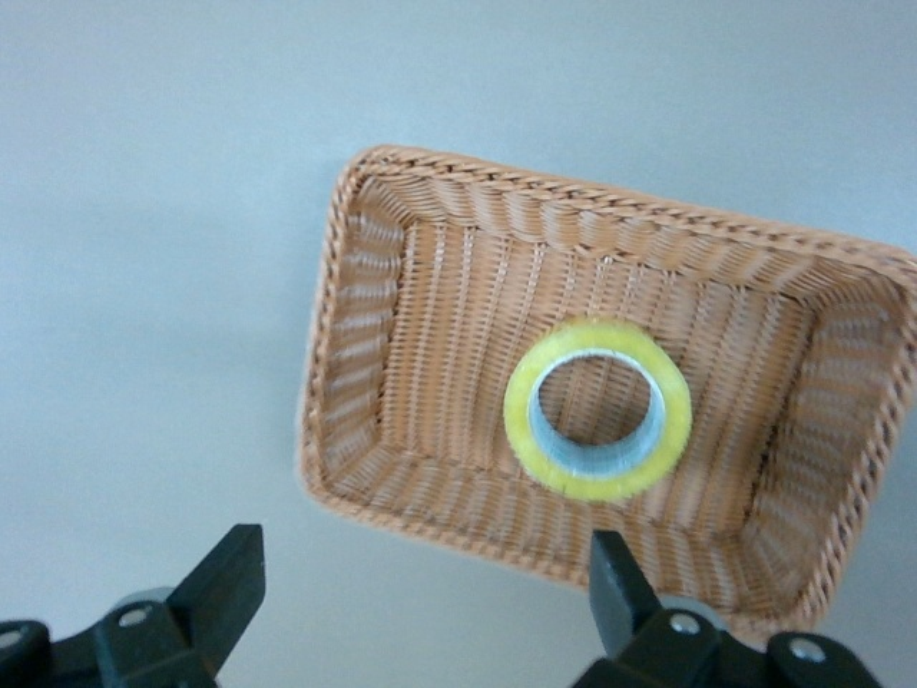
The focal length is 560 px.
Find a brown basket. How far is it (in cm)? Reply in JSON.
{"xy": [456, 258], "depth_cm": 39.0}
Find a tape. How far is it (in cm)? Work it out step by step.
Position in the image: (619, 469)
Endpoints: (541, 339), (651, 485)
Size in the image = sqrt((651 - 541)**2 + (485 - 339)**2) = 183 px
Real size ~ 11.2 cm
Distance = focal length * real size / size in the image = 560 * 11.2 / 183 = 34.3 cm
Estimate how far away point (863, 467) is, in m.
0.306
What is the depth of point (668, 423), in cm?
32.9
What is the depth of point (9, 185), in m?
0.450
